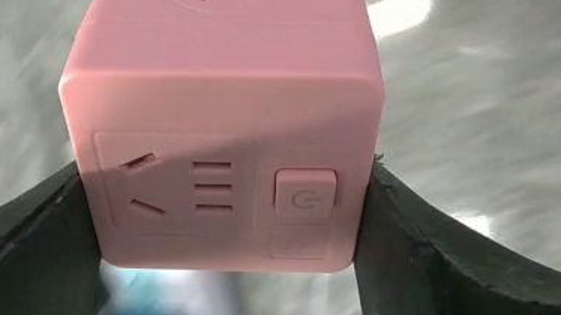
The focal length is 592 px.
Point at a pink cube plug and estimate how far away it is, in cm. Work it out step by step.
Pixel: (222, 98)
Endpoints: (60, 98), (382, 104)
Size in the image = sqrt((382 - 60)**2 + (104 - 98)**2) = 322 px
Physical size ~ 5.9 cm
Depth = focal length * physical size / size in the image = 592 * 5.9 / 322 = 10.8 cm
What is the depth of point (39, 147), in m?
0.470
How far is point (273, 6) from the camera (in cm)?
12.0
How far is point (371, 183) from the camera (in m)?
0.120
